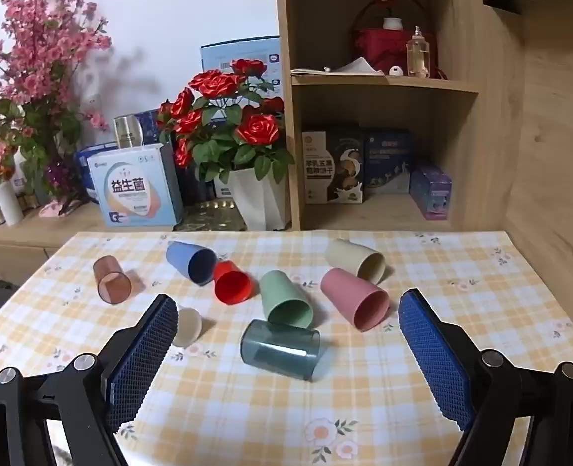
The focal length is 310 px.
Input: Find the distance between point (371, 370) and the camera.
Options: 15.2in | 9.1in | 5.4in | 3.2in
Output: 15.2in
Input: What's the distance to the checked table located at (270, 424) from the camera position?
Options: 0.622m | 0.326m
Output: 0.326m
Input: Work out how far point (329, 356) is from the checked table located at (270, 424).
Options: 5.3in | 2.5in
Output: 5.3in
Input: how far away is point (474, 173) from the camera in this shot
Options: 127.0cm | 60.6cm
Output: 60.6cm
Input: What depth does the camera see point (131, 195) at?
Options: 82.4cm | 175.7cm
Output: 82.4cm
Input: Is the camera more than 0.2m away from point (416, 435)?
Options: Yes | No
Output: Yes
